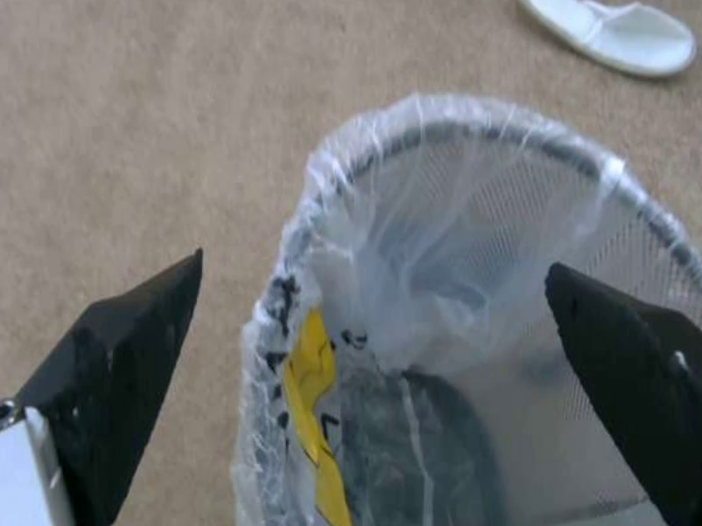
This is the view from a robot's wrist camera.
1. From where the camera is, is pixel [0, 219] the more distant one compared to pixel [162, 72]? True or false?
false
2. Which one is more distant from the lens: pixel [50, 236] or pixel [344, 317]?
pixel [50, 236]
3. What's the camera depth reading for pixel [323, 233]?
approximately 7.9 inches
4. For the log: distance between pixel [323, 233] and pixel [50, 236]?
approximately 16.5 inches
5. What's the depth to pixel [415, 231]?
approximately 10.4 inches
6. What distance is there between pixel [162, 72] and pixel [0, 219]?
approximately 9.0 inches
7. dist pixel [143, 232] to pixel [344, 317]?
approximately 12.6 inches
